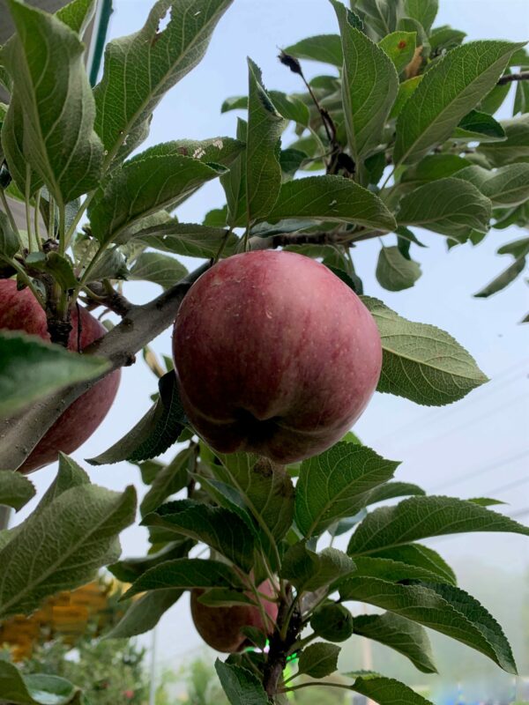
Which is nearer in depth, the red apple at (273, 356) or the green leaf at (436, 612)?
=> Pretty sure it's the red apple.
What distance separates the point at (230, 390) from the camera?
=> About 36.7cm from the camera.
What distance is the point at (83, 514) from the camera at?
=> It's 31.4cm away.
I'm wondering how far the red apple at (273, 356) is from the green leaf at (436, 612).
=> Close to 14.1cm.
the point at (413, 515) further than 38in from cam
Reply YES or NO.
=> NO.
